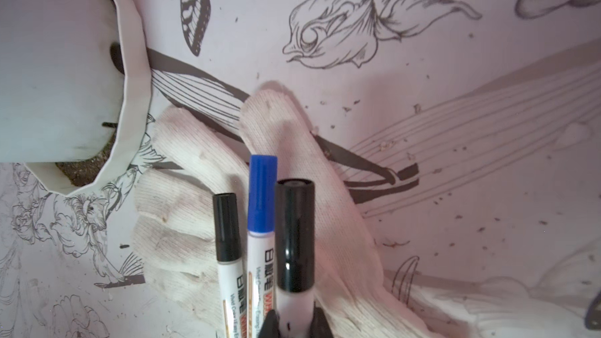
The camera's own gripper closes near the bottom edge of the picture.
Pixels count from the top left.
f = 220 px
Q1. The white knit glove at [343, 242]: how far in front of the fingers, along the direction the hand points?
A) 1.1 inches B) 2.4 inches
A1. A

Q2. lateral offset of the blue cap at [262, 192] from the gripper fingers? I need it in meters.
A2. left by 0.015 meters

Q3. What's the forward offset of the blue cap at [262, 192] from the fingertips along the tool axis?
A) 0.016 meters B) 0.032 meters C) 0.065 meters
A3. B

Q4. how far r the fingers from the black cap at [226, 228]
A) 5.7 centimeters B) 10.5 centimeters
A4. A

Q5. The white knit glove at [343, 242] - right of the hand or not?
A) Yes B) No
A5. A

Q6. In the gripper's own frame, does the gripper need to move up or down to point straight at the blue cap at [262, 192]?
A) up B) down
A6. A

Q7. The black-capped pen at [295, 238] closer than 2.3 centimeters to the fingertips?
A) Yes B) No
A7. B

